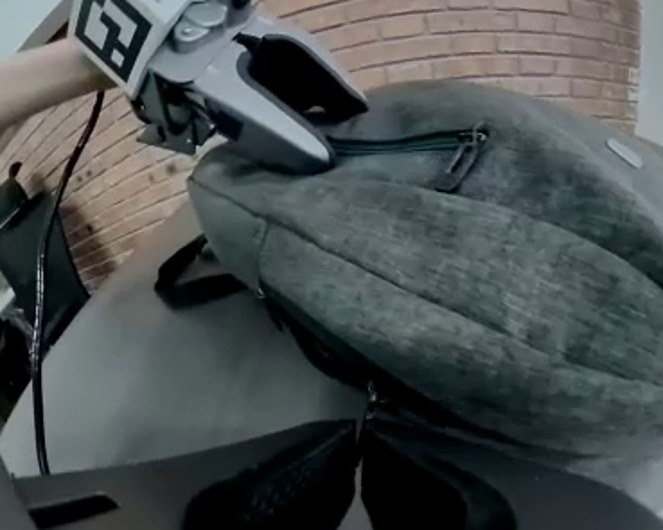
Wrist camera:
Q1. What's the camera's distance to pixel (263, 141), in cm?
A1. About 15 cm

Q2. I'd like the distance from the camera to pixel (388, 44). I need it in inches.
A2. About 22 in

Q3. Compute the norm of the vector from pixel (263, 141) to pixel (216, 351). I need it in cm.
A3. About 17 cm

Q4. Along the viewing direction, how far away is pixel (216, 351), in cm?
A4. About 22 cm

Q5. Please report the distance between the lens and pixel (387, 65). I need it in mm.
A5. About 597 mm

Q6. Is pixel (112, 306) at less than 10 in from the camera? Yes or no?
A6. No

